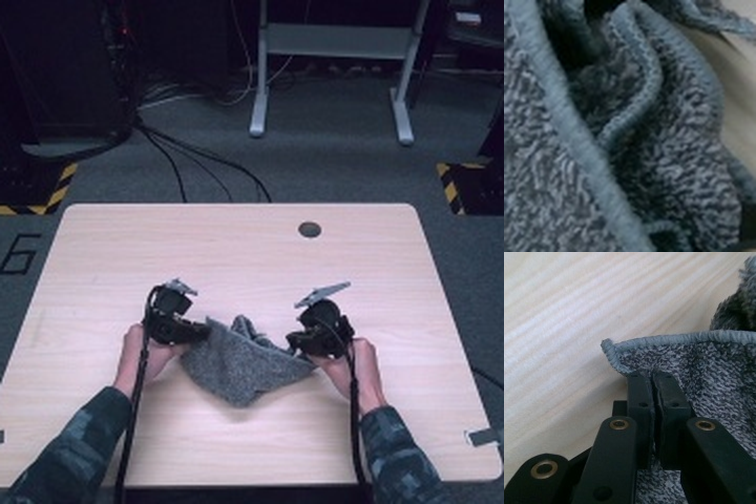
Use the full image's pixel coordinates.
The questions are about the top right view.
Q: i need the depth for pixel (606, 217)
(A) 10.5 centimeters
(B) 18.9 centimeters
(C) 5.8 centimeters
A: A
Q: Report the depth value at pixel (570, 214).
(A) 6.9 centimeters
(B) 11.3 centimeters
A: B
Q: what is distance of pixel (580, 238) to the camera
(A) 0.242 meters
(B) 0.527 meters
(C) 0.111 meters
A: C
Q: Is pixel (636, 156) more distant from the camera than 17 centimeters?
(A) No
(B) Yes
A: A
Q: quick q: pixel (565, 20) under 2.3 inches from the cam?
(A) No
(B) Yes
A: A
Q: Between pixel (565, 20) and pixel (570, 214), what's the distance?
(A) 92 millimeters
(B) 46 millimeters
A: B
